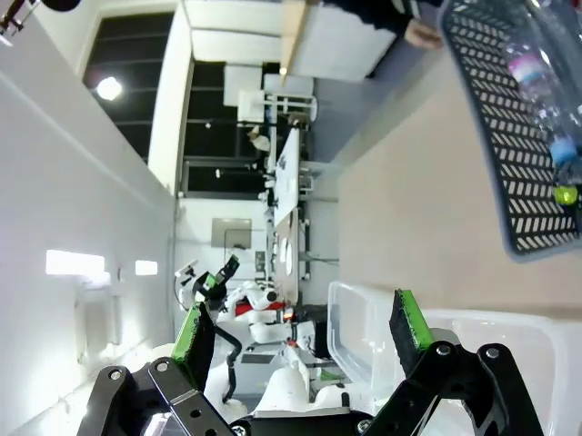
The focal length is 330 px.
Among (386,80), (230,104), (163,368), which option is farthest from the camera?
(230,104)

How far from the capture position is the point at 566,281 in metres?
0.28

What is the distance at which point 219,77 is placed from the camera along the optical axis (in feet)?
15.80

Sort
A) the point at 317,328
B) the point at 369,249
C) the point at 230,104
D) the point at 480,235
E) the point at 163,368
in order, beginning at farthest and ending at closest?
the point at 230,104
the point at 317,328
the point at 369,249
the point at 480,235
the point at 163,368

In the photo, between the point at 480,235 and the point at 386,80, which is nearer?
the point at 480,235

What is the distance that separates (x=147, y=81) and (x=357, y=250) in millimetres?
4331

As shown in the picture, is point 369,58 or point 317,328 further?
point 369,58

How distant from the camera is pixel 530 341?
0.32 m

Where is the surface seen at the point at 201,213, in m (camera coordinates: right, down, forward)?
(-1.373, -0.175, 4.899)

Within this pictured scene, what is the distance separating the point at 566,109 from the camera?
0.25 meters

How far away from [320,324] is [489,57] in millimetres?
1893

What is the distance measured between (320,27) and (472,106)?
2216 mm

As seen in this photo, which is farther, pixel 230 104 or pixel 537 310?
pixel 230 104

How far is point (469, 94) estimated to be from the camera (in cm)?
29.6

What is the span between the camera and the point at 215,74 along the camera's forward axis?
4805 mm

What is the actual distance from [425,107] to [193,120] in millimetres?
4783

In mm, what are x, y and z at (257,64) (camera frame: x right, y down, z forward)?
(-540, -2557, 4820)

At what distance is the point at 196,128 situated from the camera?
15.802ft

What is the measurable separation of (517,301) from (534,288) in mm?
35

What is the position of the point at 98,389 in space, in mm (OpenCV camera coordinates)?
(-60, 51, 81)

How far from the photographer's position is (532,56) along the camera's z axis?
0.878 ft

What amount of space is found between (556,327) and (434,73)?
74.13 inches

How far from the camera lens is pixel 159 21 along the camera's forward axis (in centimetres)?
396.3
